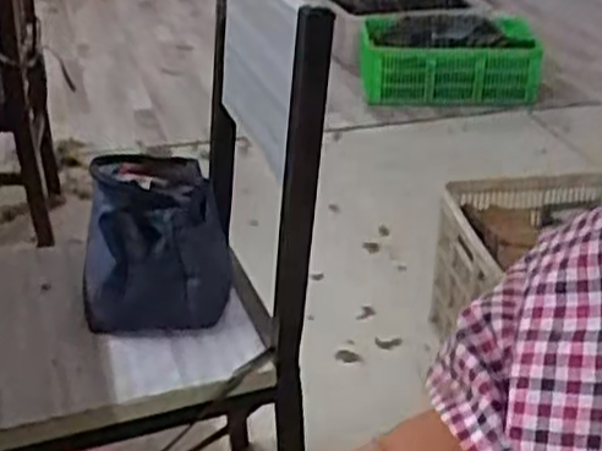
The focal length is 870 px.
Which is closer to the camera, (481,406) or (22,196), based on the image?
(481,406)

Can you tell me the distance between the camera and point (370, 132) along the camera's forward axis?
2.57m

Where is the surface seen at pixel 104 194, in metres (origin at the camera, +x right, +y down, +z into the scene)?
(-0.241, -0.038, 1.080)

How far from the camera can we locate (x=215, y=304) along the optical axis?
3.477ft

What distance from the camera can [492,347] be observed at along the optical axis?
367 mm

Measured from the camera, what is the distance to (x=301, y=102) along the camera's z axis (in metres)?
0.70

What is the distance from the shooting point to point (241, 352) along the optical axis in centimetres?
101.1

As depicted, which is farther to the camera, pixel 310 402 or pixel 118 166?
pixel 310 402

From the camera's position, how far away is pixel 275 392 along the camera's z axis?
1030 millimetres

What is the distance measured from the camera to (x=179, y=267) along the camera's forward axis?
1051 millimetres

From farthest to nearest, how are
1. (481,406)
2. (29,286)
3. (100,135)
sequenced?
1. (100,135)
2. (29,286)
3. (481,406)

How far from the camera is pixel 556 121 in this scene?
8.551ft

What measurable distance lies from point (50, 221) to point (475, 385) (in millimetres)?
1830

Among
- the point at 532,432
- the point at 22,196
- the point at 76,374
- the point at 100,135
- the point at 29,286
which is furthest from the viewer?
the point at 100,135

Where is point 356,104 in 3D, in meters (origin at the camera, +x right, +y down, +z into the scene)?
(0.173, -0.375, 2.696)

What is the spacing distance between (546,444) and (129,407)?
70.8 cm

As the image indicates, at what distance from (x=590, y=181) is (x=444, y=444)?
56.97 inches

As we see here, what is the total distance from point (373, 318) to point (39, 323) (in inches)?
32.56

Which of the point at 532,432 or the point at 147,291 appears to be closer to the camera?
the point at 532,432

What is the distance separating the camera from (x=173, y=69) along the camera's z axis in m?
2.87

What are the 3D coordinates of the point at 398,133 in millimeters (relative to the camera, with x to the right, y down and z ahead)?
(289, -272, 2578)

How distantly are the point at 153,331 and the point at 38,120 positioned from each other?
984 mm

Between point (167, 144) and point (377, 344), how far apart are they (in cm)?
112.4
